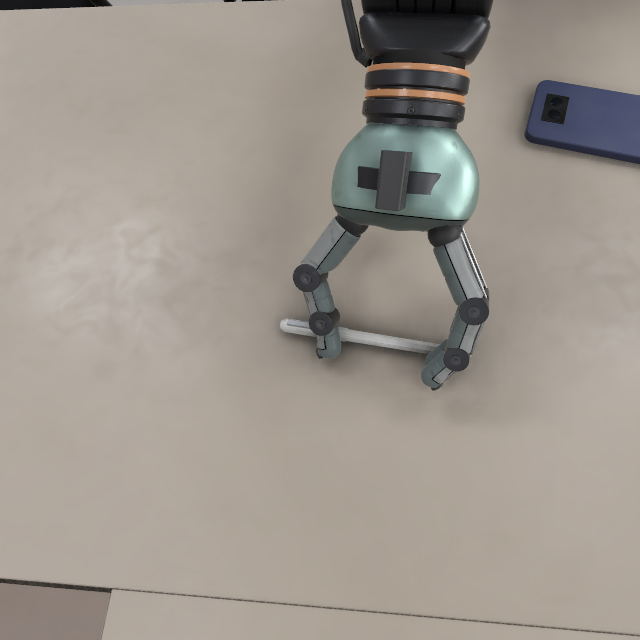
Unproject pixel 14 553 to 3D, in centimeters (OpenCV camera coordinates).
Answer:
(-20.5, 15.7, 32.2)

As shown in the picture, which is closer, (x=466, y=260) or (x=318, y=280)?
(x=466, y=260)

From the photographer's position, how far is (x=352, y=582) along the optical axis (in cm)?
29.9

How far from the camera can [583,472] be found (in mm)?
315

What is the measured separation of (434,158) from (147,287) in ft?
0.83

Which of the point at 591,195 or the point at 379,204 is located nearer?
the point at 379,204

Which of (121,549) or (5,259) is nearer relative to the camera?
(121,549)

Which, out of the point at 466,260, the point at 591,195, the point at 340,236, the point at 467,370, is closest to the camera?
the point at 466,260

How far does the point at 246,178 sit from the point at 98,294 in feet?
0.54

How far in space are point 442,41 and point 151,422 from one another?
1.008ft

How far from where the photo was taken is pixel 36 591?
311 millimetres

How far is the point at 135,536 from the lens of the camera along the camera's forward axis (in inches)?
12.61

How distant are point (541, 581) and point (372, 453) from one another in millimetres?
126

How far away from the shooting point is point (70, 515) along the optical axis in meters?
0.33

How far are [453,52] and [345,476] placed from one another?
10.36 inches

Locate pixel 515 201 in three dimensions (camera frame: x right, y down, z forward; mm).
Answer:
(166, -101, 406)

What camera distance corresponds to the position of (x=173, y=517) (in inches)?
12.73

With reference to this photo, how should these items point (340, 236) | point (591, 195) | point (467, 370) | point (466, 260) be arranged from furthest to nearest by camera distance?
point (591, 195), point (467, 370), point (340, 236), point (466, 260)

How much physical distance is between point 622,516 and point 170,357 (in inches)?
12.96

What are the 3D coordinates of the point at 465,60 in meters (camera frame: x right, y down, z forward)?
(0.080, -0.142, 0.263)

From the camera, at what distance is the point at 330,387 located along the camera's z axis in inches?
13.85

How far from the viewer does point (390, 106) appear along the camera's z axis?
0.26 meters

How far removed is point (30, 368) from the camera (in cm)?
37.7
